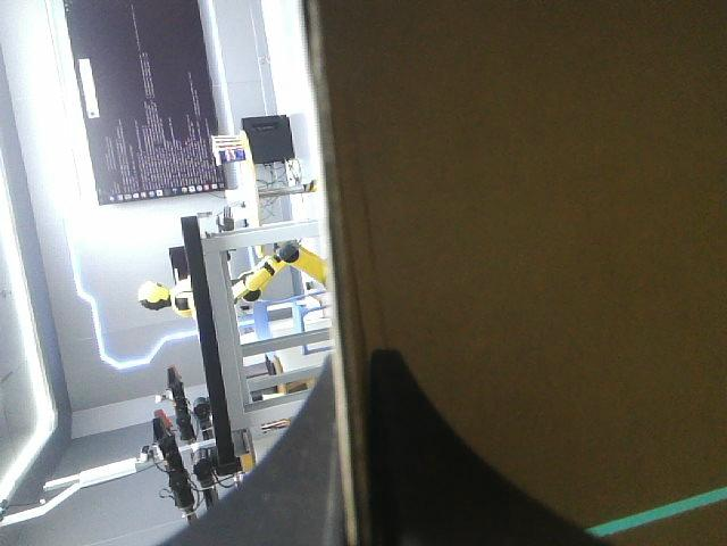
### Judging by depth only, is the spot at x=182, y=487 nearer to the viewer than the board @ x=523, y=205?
no

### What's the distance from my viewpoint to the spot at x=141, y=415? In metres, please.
around 4.537 metres

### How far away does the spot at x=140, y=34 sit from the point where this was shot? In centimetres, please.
around 430.9 centimetres

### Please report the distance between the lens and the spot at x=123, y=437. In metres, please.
around 4.409 metres

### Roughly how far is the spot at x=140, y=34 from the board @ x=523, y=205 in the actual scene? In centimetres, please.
around 476.1 centimetres

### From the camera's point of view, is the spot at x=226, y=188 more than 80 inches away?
yes

